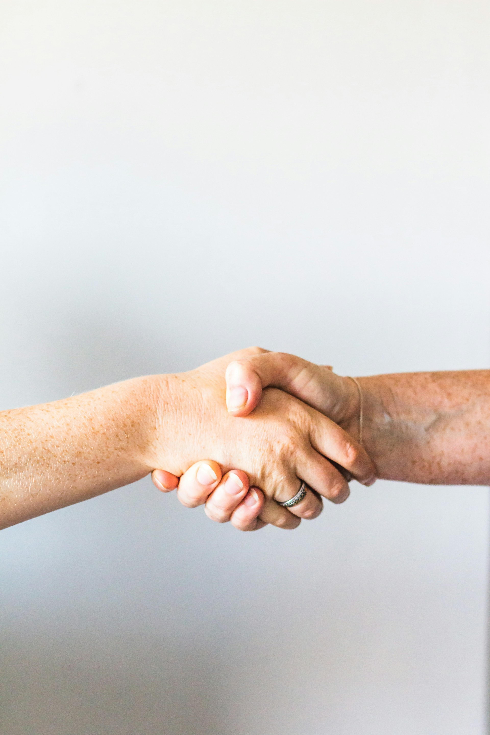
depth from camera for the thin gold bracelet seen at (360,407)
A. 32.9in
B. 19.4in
B
